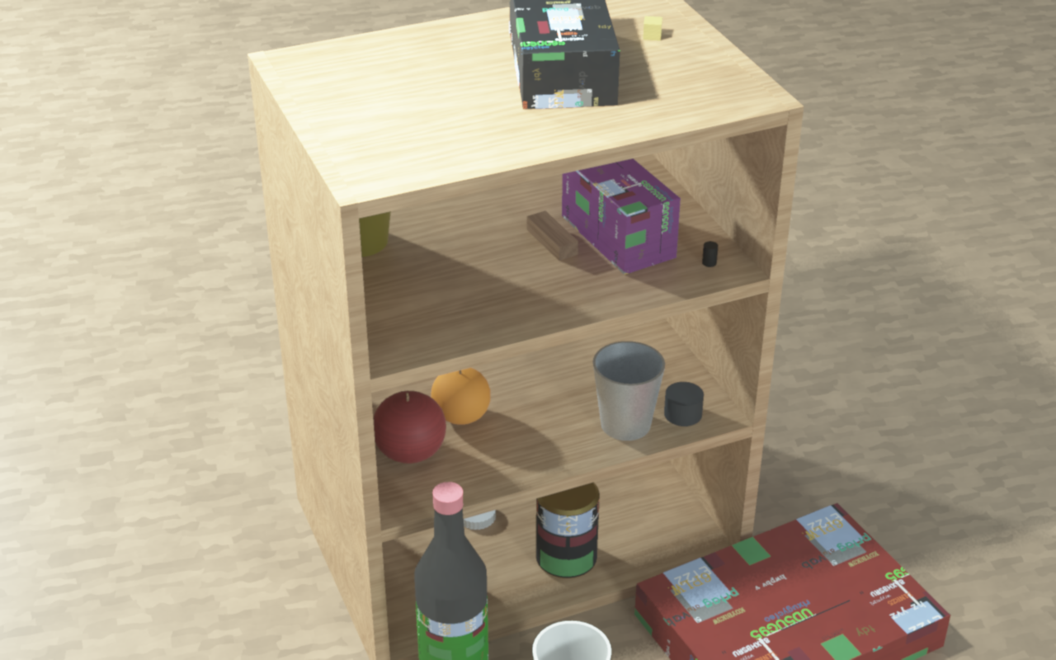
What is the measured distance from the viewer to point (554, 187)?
184.6cm

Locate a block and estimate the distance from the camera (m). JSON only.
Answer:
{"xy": [552, 235], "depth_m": 1.735}

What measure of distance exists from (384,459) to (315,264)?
0.918 ft

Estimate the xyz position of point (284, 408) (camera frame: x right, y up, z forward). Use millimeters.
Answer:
(-332, -107, 2188)

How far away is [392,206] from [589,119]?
231 millimetres

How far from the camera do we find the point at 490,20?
1.735m

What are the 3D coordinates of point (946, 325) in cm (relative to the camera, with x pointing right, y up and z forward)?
(61.1, 0.7, 234.5)

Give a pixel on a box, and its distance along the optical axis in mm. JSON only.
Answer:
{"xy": [623, 214], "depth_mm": 1667}

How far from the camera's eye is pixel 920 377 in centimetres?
224.7

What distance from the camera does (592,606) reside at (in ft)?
6.209

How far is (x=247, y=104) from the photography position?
112.86 inches

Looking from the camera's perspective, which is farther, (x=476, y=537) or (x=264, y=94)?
(x=476, y=537)

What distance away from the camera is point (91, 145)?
2749 mm

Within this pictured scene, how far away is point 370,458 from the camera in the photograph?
162.0cm

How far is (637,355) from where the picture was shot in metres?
1.806

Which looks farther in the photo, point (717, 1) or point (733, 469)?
point (717, 1)

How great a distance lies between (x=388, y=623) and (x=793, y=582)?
1.539 feet

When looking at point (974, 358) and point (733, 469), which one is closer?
point (733, 469)

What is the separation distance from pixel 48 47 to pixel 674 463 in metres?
1.627
